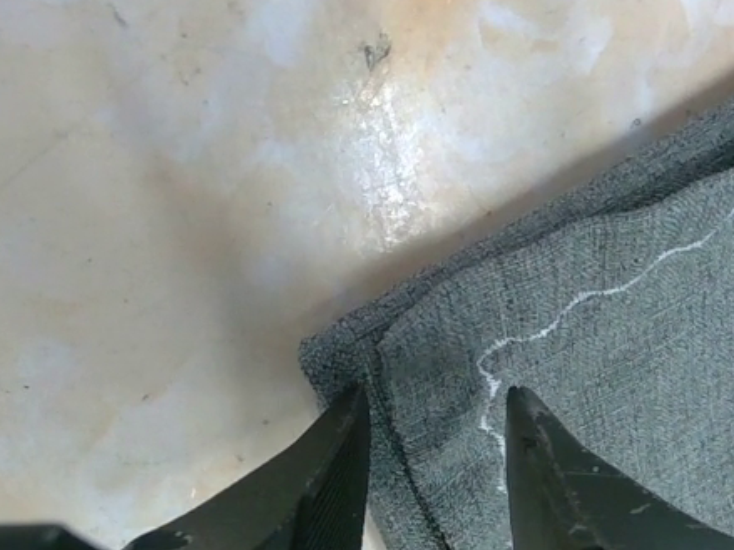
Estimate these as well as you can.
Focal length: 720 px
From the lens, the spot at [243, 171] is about 5in away.
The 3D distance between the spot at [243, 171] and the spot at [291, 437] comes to 2in.
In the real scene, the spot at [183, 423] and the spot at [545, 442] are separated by 3in, point to point.
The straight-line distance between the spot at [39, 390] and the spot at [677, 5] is 6in.
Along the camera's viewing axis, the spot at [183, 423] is 6in out.
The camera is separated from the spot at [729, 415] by 8in.
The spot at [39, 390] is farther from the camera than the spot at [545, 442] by 1in.
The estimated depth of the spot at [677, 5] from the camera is 6in.
